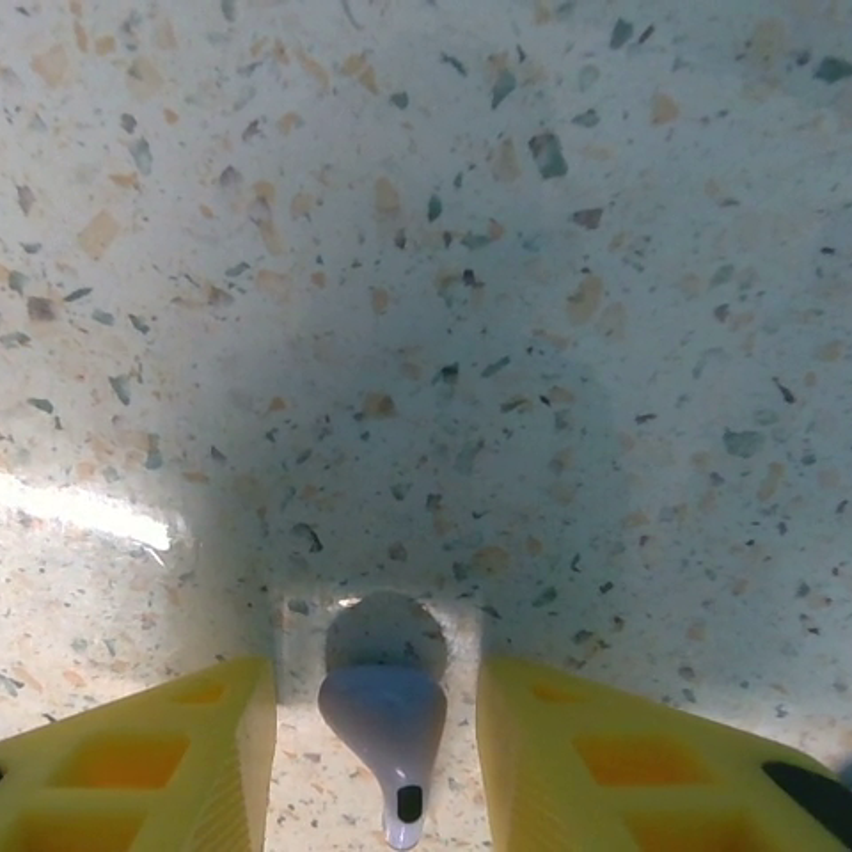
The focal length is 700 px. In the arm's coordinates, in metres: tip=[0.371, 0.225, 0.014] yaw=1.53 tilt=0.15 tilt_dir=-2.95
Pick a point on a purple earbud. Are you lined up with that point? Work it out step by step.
Purple earbud: at (386, 707)
Where the gripper would land: (374, 691)
Error right in the picture ≈ 0.001 m
Error up in the picture ≈ 0.004 m
Picture right, in the arm's axes = (cos(yaw), sin(yaw)) = (cos(1.53), sin(1.53)) = (0.041, 0.999)
Picture up, in the arm's axes = (-sin(yaw), cos(yaw)) = (-0.999, 0.041)
Move = error right * picture right + error up * picture up = 0.001 * (0.041, 0.999) + 0.004 * (-0.999, 0.041) = (-0.004, 0.001) m
New position = tip + move = (0.371, 0.225) + (-0.004, 0.001) = (0.367, 0.226) m
Length of the move = sqrt((-0.004)^2 + 0.001^2) = 0.004 m
Lined up (within 0.02 m)? 0.004 < 0.02, so yes
